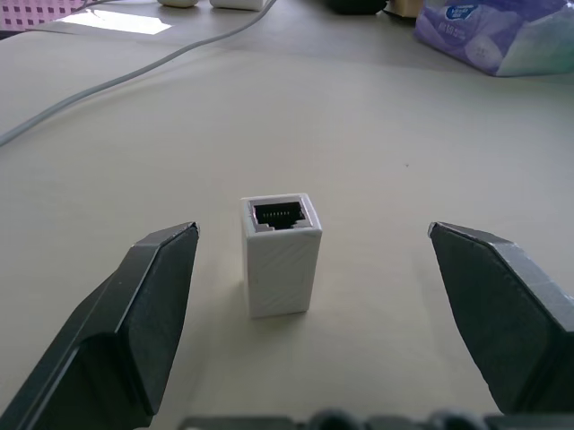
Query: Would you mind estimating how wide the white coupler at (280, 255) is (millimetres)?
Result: 22
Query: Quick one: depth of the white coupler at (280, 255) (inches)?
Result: 4.0
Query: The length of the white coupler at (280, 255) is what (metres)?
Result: 0.040
